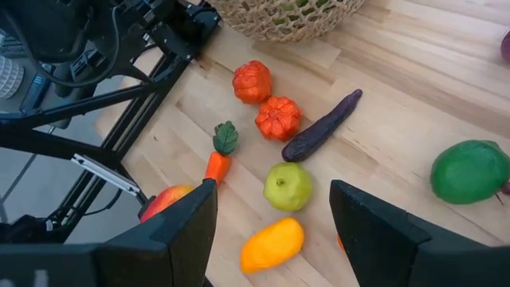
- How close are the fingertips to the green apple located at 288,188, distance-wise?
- 0.274 metres
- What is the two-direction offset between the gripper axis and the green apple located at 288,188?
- 0.040 metres right, 0.135 metres down
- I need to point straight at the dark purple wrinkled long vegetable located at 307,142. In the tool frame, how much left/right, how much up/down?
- 0.076 metres right, 0.085 metres down
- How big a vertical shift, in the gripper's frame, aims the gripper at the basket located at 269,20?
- 0.096 metres up
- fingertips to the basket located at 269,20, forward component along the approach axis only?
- 0.336 metres
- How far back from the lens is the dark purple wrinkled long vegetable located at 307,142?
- 0.415 metres
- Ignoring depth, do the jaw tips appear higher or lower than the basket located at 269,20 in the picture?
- lower
